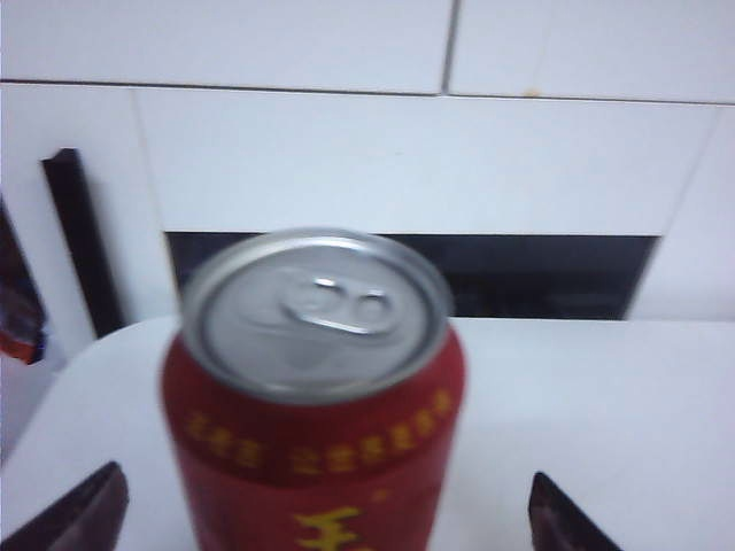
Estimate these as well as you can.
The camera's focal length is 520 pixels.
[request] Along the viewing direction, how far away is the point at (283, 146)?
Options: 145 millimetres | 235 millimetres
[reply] 235 millimetres
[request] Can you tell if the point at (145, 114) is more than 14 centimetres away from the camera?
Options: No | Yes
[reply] Yes
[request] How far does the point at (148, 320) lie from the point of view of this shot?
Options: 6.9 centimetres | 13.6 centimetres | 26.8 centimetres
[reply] 26.8 centimetres
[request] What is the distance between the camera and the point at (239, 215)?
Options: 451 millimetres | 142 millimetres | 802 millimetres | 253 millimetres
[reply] 253 millimetres
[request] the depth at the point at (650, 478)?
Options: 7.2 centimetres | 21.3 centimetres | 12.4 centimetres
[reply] 21.3 centimetres
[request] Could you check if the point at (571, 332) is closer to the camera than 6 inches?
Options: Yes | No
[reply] No
